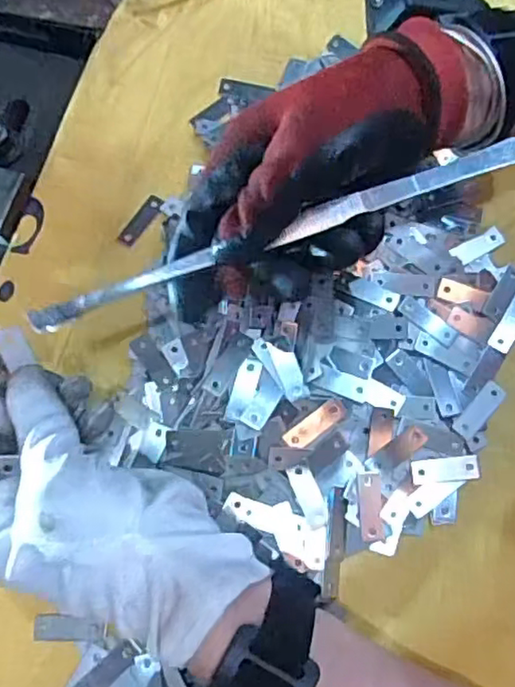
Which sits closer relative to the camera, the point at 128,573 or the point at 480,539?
the point at 128,573

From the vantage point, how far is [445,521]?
302 mm

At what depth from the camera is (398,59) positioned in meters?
0.26

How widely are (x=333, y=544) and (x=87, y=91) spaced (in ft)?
1.02

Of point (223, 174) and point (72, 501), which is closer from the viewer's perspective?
point (72, 501)

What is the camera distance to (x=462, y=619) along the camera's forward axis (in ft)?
0.94

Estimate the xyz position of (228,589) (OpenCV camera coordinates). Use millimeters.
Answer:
(-10, 91, 229)

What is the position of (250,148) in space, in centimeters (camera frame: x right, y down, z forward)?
(-0.2, -8.5, 27.6)

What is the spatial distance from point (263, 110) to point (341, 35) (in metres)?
0.18

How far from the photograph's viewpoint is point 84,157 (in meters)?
0.40

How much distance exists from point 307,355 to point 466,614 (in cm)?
15.2

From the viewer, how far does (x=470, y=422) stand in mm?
316

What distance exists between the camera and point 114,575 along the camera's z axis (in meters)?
0.23

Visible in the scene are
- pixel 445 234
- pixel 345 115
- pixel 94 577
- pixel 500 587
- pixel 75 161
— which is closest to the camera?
pixel 94 577

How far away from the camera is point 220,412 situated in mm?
327

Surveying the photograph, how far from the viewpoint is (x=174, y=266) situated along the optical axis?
289 mm

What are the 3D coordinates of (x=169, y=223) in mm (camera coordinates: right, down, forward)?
(-49, -70, 377)

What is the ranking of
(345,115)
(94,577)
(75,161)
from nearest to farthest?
(94,577) → (345,115) → (75,161)

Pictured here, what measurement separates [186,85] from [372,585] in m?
0.32

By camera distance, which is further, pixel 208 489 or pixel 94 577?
pixel 208 489

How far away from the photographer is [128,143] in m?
0.40

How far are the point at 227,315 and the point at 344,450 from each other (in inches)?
3.77

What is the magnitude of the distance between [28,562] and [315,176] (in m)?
0.19
